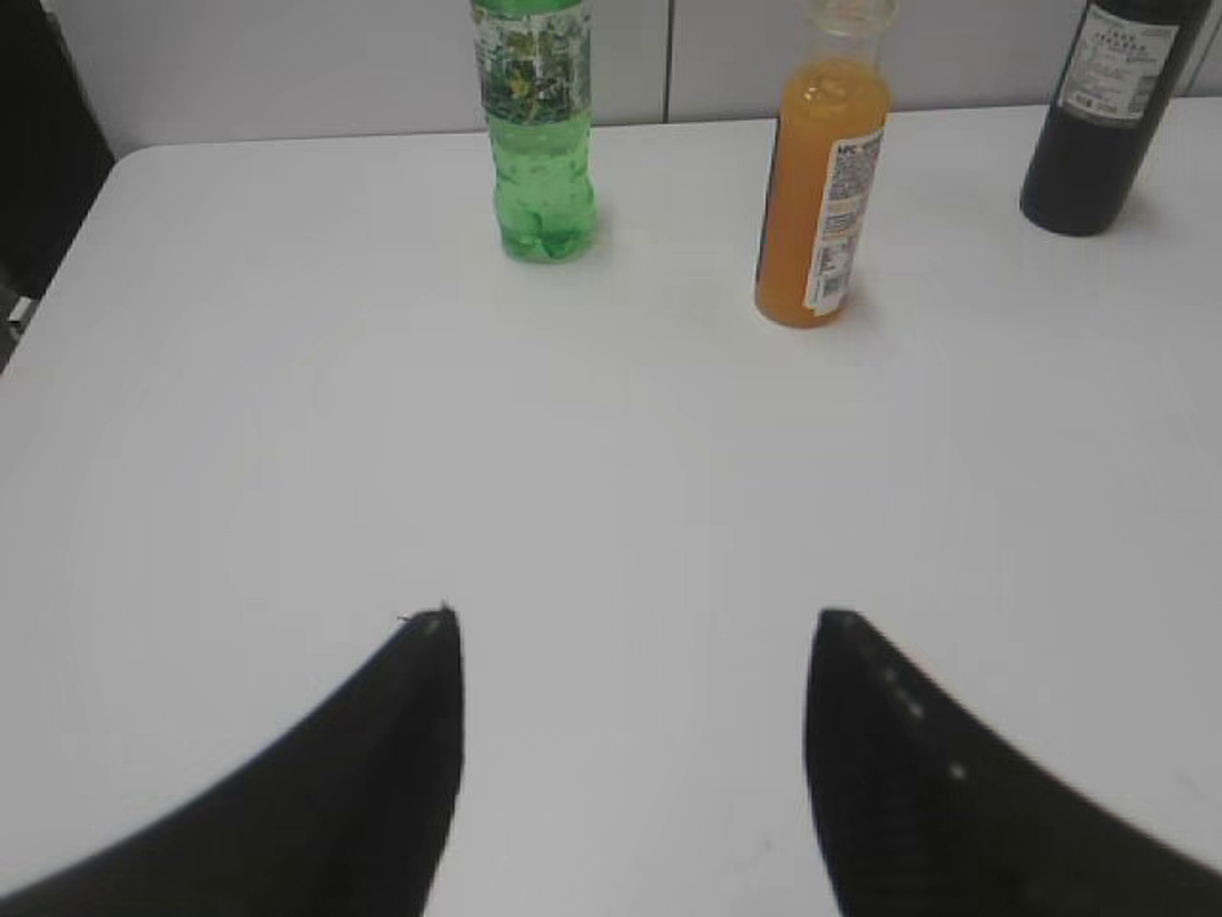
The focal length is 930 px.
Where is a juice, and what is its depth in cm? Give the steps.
Location: (537, 125)
Opposite edges: (490, 132), (589, 128)
Span in pixels = √((589 - 490)² + (132 - 128)²) = 99 px
Physical span ≈ 5.4 cm
Depth = focal length × physical span / span in pixels = 930 × 5.4 / 99 = 50.7 cm
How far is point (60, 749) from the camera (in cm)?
34.5
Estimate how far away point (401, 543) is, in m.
0.412
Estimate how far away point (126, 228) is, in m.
0.563
